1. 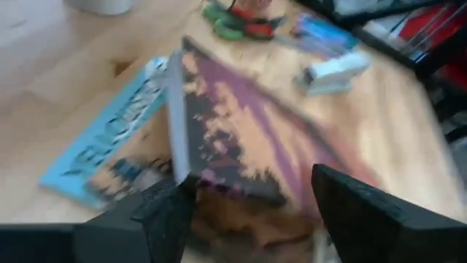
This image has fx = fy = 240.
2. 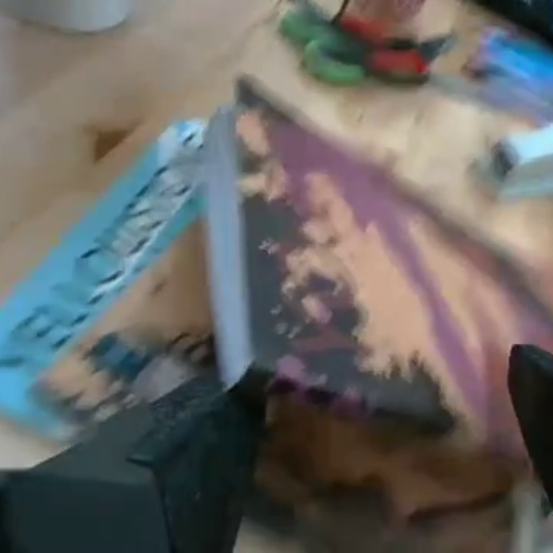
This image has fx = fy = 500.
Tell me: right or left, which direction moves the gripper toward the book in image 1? Left
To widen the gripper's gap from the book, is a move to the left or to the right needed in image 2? Right
